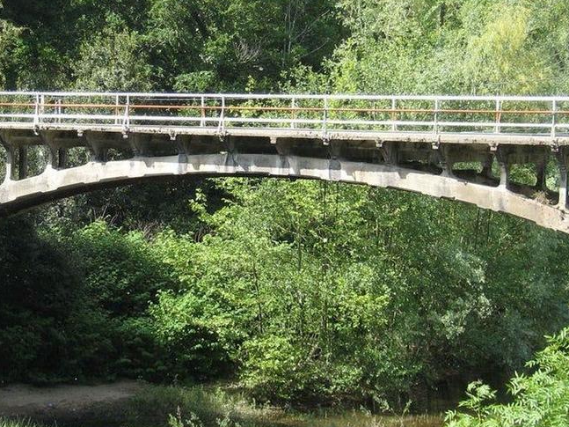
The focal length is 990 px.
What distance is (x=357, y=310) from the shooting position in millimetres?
26982

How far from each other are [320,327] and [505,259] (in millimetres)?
5650

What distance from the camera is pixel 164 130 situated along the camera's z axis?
903 inches

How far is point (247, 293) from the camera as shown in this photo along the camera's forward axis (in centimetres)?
2841

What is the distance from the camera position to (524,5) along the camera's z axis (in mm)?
34171

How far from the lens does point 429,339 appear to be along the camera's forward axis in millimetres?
28442

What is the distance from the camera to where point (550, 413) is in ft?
37.8

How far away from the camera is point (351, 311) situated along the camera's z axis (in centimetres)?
2714

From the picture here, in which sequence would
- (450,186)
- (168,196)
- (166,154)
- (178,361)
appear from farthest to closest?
1. (168,196)
2. (178,361)
3. (166,154)
4. (450,186)

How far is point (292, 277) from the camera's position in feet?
88.7

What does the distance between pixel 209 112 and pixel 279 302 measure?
38.5ft

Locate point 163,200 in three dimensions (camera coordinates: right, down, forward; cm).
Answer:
(-450, -49, 3631)

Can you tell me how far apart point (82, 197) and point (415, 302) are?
13475mm

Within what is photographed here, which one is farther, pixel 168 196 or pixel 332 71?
pixel 168 196

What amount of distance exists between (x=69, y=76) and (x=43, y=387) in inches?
553

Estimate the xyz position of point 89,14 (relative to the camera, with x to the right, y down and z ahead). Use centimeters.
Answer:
(-792, -807, 3932)

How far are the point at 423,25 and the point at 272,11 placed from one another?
5912mm

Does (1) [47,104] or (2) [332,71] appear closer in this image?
(1) [47,104]

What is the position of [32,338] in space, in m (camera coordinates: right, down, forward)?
(-7.50, 3.72, 29.00)

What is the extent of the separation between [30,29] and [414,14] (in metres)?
14.8

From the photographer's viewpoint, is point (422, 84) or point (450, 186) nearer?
point (450, 186)

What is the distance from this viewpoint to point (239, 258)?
27.8 meters

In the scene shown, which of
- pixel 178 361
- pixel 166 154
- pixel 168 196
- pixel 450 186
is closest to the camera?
pixel 450 186
